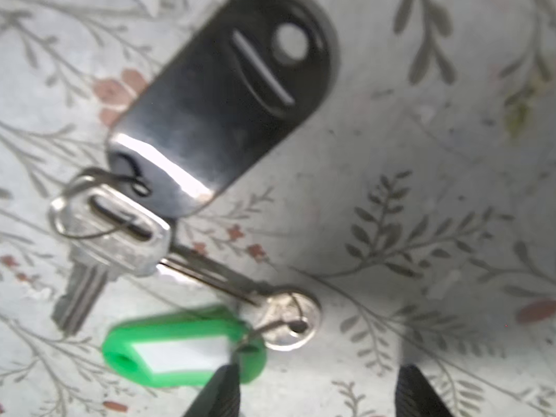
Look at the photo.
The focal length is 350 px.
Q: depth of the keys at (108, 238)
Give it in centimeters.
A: Around 7.9cm.
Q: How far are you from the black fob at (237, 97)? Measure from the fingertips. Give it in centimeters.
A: Distance is 7.4cm.
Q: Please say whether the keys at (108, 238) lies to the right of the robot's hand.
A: no
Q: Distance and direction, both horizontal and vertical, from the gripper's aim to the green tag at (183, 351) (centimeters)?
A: Slide 3.5cm to the left and 0.9cm up.
